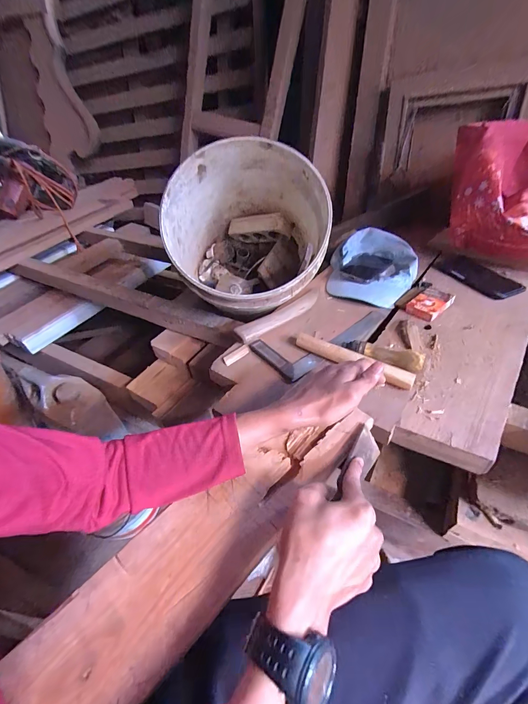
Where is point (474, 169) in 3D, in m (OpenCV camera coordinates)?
(0.409, -0.356, 0.623)

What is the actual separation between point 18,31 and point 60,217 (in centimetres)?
112.8

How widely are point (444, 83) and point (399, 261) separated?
0.510m

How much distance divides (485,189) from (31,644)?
3.010 ft

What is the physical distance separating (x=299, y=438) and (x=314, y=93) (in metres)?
0.868

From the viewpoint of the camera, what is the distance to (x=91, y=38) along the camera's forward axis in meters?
1.414

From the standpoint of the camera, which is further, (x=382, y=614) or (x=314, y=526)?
(x=382, y=614)

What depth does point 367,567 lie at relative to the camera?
0.280 meters

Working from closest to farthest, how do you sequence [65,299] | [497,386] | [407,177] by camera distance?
[497,386] → [407,177] → [65,299]

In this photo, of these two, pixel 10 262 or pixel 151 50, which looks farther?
pixel 151 50

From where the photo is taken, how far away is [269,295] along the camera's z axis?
0.548 m

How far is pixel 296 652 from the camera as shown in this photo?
0.712ft

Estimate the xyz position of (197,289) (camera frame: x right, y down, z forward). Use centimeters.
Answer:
(-11.7, -11.1, 55.0)

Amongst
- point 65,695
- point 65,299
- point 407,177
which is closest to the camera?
point 65,695

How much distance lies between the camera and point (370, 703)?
0.284 metres

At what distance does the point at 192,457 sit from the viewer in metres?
0.362

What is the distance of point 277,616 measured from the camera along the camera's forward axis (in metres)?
0.235

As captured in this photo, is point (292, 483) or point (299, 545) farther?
point (292, 483)

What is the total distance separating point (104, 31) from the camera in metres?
1.421

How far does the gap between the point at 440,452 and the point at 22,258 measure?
4.393 ft

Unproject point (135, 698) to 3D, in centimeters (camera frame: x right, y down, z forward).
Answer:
(-10.9, 29.4, 26.4)

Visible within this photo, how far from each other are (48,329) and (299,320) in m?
0.811

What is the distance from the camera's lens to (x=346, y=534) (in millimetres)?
276
